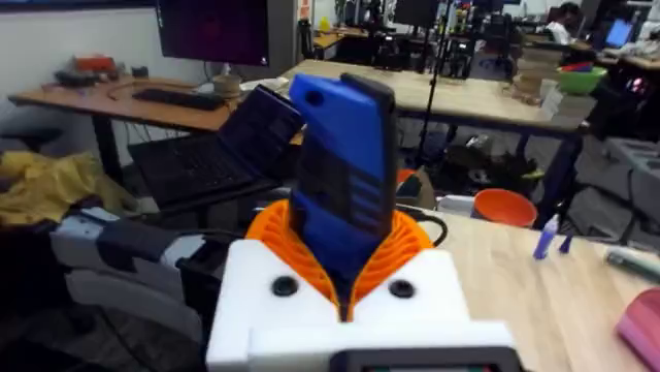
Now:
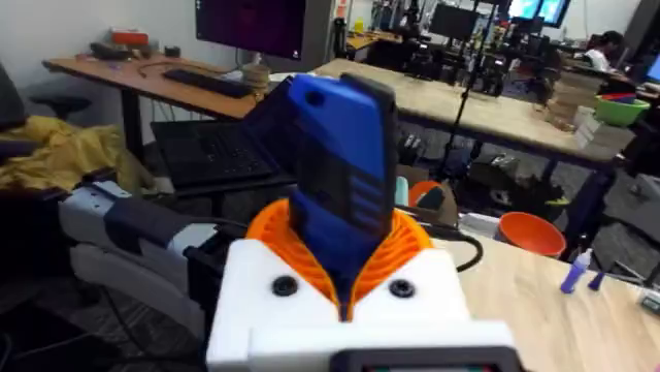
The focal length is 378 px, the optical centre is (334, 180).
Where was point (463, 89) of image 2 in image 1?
[431, 76]
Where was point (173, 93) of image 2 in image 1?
[146, 113]
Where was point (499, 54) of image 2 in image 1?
[463, 37]
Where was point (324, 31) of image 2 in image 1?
[290, 34]
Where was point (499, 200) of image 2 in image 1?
[477, 180]
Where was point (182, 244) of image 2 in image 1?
[173, 257]
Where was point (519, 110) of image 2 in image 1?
[487, 89]
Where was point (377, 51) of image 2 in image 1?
[345, 47]
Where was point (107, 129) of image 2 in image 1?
[83, 157]
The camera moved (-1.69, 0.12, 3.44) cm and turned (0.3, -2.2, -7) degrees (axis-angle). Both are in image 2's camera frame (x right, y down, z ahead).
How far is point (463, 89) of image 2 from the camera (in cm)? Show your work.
Match in image 1: (431, 76)
Lens distortion: small
With the camera's turn undone = (431, 76) rotated by (-0.3, 2.2, 7) degrees = (458, 91)
Parallax in x = 458 - 463 = -5 px, too small to triangulate
Depth ≈ 240.4 cm
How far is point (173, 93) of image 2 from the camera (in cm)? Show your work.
Match in image 1: (146, 113)
Lens distortion: small
With the camera's turn undone = (146, 113) rotated by (-0.3, 2.2, 7) degrees = (173, 95)
Parallax in y = 95 - 93 = 2 px, too small to triangulate
Depth ≈ 152.3 cm
